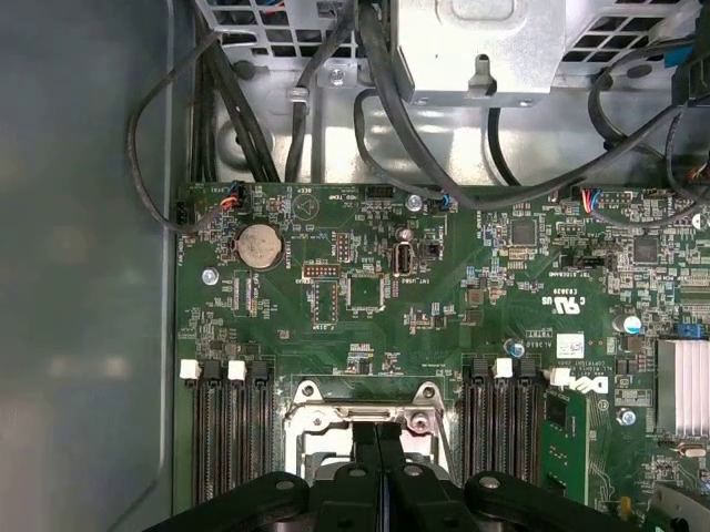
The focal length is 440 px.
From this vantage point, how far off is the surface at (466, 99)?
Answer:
around 13.1 cm
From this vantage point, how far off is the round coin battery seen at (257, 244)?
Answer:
around 19.9 cm
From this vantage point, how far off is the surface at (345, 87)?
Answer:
around 22.1 cm
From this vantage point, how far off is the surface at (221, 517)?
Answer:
around 9.1 cm
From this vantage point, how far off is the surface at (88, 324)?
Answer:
around 14.2 cm
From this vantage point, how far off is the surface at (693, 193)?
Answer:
around 19.3 cm
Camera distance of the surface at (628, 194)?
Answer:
around 20.6 cm
